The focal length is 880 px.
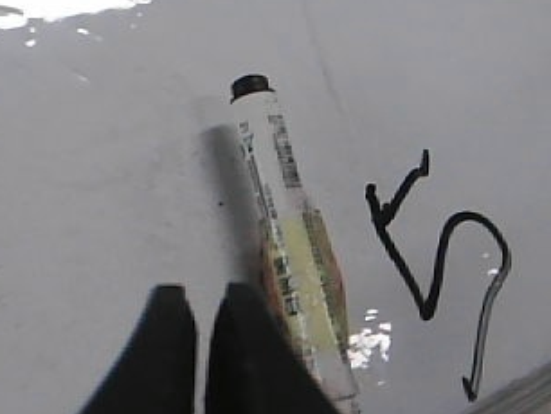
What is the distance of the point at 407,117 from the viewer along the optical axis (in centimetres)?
36.3

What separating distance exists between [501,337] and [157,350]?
0.278 m

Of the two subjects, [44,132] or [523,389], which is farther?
[523,389]

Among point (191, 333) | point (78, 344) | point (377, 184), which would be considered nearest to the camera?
point (191, 333)

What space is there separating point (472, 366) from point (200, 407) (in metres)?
0.123

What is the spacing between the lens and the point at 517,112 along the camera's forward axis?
0.398 m

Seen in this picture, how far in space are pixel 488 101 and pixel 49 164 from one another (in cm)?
20.2

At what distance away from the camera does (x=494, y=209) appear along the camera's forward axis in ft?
1.222

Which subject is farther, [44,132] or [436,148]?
[436,148]

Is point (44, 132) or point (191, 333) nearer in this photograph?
point (191, 333)

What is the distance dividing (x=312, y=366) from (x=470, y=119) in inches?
5.83

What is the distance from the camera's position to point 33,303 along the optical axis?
26.3cm

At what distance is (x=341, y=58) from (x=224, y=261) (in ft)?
0.344

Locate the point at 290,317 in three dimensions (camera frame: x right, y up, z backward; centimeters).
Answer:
(0.5, -3.5, -28.9)

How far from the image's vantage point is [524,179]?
38.8 cm

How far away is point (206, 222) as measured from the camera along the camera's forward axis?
0.986 feet

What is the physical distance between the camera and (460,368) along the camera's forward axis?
0.338 m

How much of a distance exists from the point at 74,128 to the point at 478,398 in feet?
0.570

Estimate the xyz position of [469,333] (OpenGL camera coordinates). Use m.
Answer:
(0.071, -0.046, -0.346)

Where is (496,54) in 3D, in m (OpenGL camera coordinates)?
(0.099, 0.069, -0.403)

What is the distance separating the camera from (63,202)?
277 millimetres

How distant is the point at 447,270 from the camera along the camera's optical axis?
349 millimetres

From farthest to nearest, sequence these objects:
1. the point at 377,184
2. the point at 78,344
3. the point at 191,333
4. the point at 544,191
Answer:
the point at 544,191, the point at 377,184, the point at 78,344, the point at 191,333
